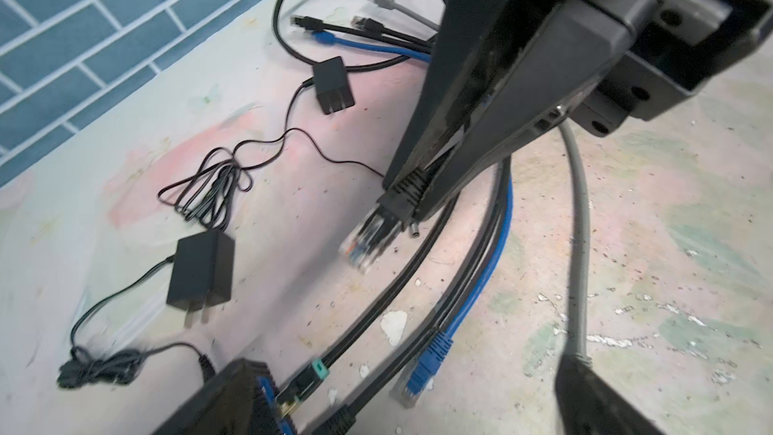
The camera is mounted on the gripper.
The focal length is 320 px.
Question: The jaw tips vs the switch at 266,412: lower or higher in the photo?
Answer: higher

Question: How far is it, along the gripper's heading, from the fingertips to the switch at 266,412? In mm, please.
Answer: 47

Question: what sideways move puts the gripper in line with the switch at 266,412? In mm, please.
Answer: left: 74

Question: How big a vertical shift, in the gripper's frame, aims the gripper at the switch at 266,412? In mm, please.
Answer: down: 99

